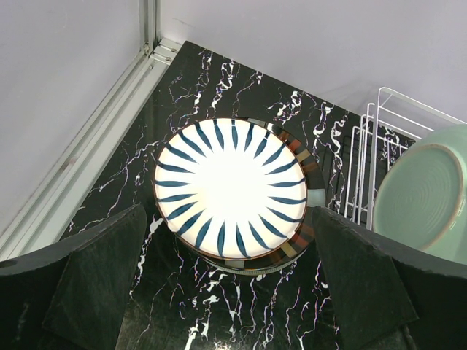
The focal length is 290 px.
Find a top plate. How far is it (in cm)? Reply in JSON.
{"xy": [230, 186], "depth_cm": 37.7}
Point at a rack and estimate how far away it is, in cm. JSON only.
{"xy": [384, 122], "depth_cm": 64.0}
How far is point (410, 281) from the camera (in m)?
0.068
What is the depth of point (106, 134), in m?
0.494
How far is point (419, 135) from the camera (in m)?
0.641
